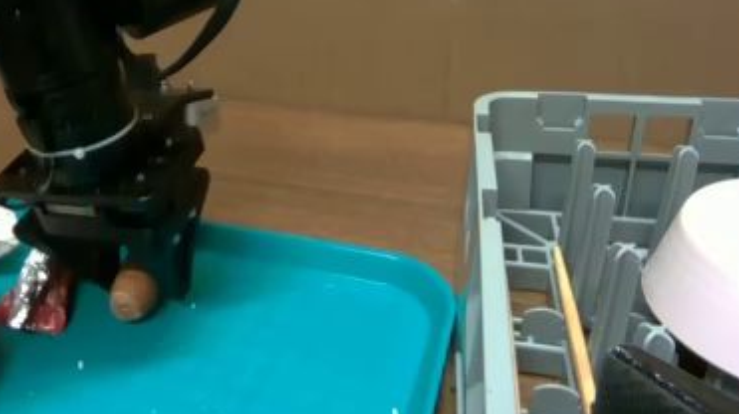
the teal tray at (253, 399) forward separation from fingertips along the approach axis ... 171 mm.
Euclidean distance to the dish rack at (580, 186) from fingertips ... 348 mm.
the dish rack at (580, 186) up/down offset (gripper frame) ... Down by 117 mm.
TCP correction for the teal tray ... Left by 17 mm and down by 184 mm.
